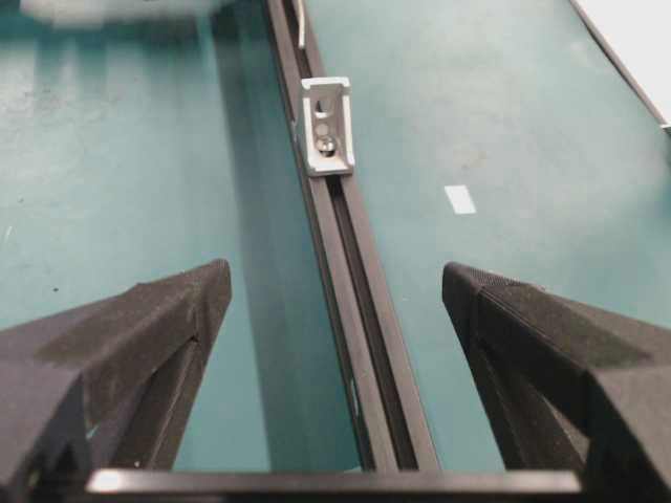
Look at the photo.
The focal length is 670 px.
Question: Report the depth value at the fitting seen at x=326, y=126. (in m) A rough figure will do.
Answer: 0.28

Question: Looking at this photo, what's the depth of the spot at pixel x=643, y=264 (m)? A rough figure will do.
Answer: 0.30

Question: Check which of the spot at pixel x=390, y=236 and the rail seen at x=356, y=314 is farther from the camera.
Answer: spot at pixel x=390, y=236

